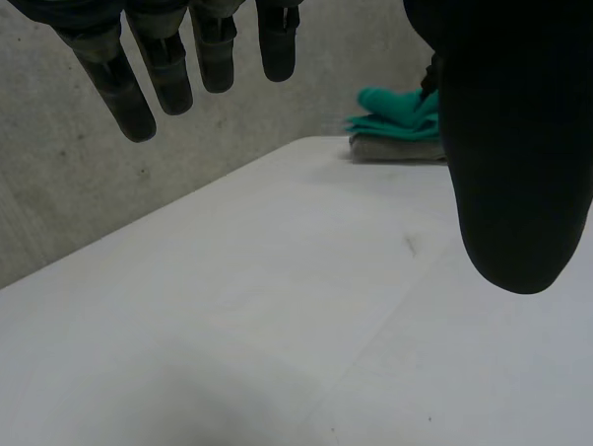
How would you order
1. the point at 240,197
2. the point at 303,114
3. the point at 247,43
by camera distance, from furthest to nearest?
1. the point at 303,114
2. the point at 247,43
3. the point at 240,197

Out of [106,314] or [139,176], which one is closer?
[106,314]

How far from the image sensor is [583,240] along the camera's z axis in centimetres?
36.2

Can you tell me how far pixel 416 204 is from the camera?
499 millimetres

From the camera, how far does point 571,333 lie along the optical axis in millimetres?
270

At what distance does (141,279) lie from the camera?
0.48 meters

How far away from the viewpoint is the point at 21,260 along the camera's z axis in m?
0.58

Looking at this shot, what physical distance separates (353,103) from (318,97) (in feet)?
0.55

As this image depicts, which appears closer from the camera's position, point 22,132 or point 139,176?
point 22,132

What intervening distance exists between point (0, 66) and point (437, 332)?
0.65 metres

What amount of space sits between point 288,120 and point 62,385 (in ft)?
2.55

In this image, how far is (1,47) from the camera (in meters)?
0.53

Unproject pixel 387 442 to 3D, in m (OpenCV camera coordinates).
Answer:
(0.054, 0.130, 0.228)

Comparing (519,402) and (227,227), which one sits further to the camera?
(227,227)

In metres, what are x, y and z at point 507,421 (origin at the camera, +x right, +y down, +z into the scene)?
(0.123, 0.116, 0.224)

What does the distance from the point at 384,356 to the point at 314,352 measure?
54 millimetres

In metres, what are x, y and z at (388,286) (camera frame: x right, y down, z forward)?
(0.086, 0.059, 0.361)

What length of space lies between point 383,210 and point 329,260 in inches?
4.97

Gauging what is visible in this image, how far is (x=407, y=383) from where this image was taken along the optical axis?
10.33 inches

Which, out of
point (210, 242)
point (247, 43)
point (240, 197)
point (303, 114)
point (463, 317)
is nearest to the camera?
point (463, 317)

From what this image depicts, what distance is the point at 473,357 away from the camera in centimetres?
26.9

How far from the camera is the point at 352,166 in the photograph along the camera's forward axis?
0.69 metres

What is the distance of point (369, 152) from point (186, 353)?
0.46m
